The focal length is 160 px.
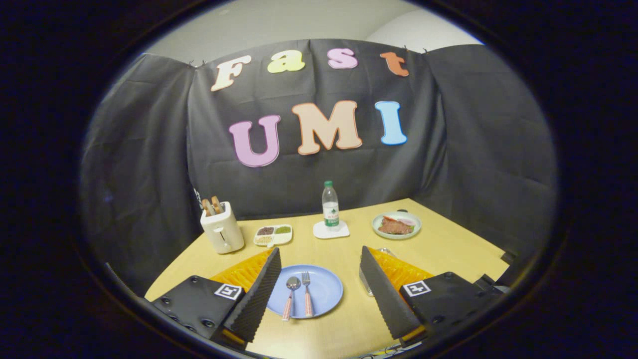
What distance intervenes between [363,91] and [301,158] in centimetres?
55.0

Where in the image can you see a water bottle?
(330, 205)

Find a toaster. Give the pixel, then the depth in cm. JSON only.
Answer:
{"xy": [222, 227], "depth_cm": 47.4}

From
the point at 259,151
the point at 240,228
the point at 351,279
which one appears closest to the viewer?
the point at 351,279

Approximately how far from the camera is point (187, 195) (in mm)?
752

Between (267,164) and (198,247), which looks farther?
(267,164)

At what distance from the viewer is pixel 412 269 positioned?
0.290 ft

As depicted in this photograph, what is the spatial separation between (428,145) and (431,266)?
2.605 ft

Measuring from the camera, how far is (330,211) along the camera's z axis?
2.014ft

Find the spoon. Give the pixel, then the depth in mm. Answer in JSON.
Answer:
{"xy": [291, 295], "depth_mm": 298}

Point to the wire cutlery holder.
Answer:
(366, 281)

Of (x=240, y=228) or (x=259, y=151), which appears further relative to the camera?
(x=259, y=151)

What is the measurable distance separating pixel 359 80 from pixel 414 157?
59.8 centimetres

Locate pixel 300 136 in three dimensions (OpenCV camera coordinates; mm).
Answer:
(-110, -286, 788)

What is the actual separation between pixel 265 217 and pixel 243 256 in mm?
413

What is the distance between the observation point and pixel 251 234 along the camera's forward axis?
657mm

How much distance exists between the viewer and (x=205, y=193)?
2.672 feet

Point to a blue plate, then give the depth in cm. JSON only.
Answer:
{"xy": [326, 289], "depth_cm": 32.8}

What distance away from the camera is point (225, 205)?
1.967 ft

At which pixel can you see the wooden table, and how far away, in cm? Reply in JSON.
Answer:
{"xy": [448, 249], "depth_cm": 37.6}

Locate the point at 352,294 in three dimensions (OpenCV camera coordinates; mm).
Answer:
(71, 299, 303)

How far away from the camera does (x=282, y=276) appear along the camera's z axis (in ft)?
1.234

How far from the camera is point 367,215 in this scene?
75.7 centimetres
